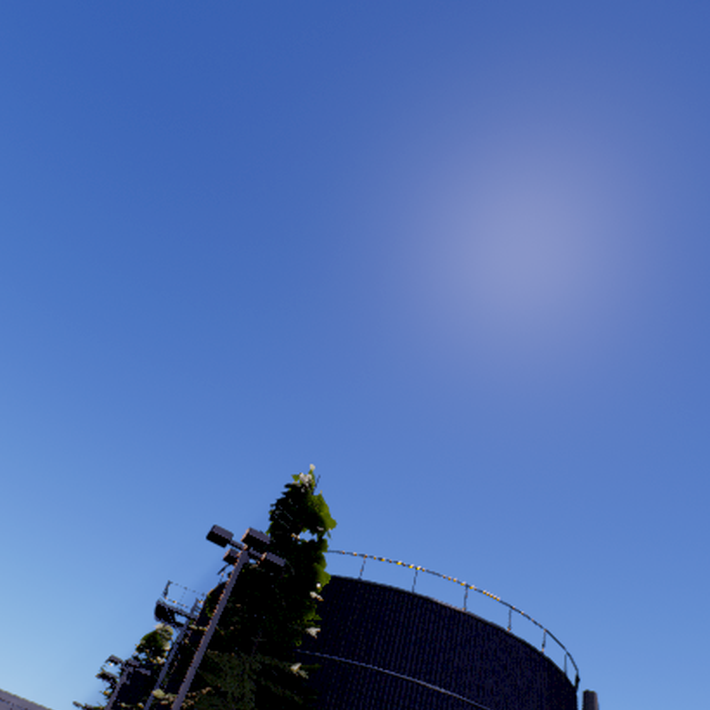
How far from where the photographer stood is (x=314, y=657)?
18260mm

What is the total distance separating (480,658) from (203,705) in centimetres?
1027

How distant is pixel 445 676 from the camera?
17945mm

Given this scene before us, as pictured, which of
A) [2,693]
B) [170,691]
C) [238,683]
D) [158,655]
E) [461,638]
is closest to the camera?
[238,683]

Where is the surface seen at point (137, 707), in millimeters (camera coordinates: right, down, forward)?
(-12131, 20168, 28560)

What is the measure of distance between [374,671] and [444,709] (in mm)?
2603

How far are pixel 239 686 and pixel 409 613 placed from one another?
23.8ft

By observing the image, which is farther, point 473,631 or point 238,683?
point 473,631

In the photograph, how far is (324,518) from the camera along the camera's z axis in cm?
1890

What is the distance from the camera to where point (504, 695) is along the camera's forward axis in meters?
18.3

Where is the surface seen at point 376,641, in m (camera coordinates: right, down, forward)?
(0.79, 10.52, 18.47)

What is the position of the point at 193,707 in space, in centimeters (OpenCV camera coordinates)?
(-460, 1027, 1454)

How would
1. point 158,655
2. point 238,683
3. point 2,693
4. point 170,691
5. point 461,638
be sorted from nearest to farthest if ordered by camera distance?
point 238,683, point 461,638, point 170,691, point 158,655, point 2,693

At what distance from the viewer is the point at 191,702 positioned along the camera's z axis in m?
14.3

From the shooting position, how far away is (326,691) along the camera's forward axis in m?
17.3

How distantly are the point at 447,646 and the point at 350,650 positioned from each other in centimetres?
353

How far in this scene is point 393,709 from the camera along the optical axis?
55.3 feet

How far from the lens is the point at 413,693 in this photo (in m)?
17.3

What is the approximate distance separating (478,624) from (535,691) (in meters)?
3.30

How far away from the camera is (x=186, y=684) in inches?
514

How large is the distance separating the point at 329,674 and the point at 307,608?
3935 millimetres

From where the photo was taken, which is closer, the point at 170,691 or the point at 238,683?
the point at 238,683

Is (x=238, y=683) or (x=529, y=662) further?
(x=529, y=662)
